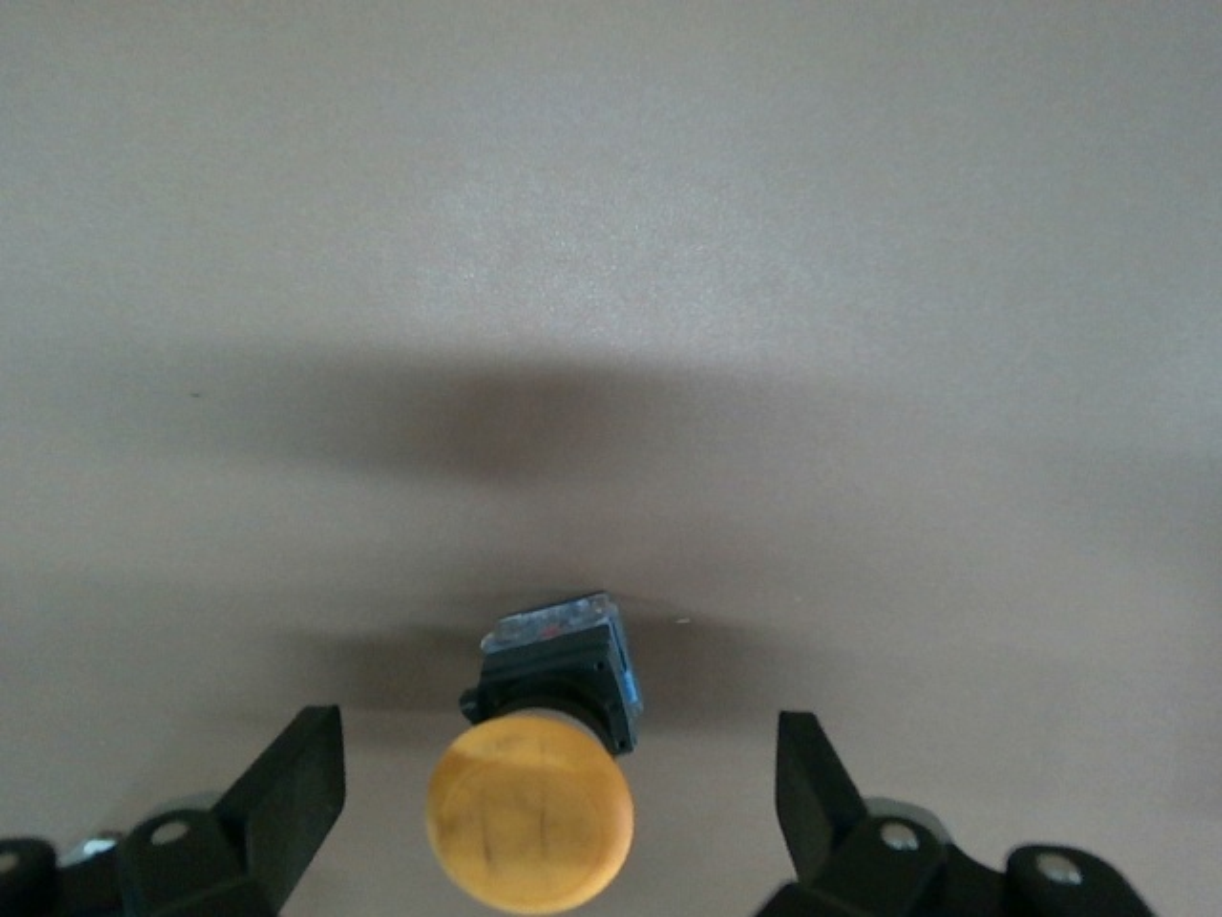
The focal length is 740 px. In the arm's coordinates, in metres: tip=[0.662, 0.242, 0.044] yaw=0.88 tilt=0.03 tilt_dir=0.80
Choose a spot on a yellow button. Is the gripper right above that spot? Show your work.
Yellow button: pixel (527, 797)
Where the gripper would land: (567, 730)
Gap right in the picture ≈ -0.005 m
Gap up in the picture ≈ 0.003 m
Picture right, in the arm's axes = (cos(yaw), sin(yaw)) = (cos(0.88), sin(0.88)) = (0.637, 0.771)
Picture up, in the arm's axes = (-sin(yaw), cos(yaw)) = (-0.771, 0.637)
Move = gap right * picture right + gap up * picture up = -0.005 * (0.637, 0.771) + 0.003 * (-0.771, 0.637) = (-0.005, -0.002) m
Target = tip + move = (0.662, 0.242) + (-0.005, -0.002) = (0.657, 0.240) m
Distance to move = sqrt((-0.005)^2 + (-0.002)^2) = 0.005 m
Lined up (within 0.02 m)? 0.005 < 0.02, so yes
